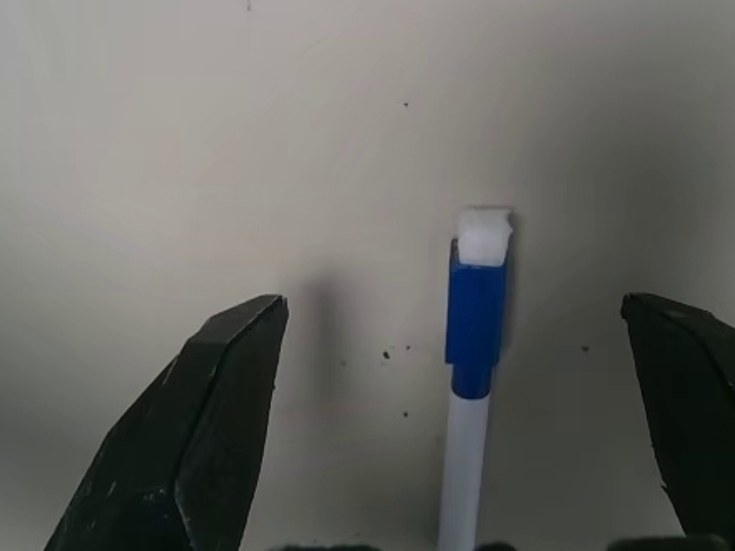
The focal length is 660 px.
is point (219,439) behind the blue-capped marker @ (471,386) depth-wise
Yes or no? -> No
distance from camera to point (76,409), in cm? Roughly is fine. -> 16 centimetres
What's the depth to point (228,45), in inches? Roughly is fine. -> 5 inches
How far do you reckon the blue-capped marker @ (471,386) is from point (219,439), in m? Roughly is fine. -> 0.06 metres
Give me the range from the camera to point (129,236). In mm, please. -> 135 millimetres
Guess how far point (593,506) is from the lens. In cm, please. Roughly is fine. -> 15 centimetres
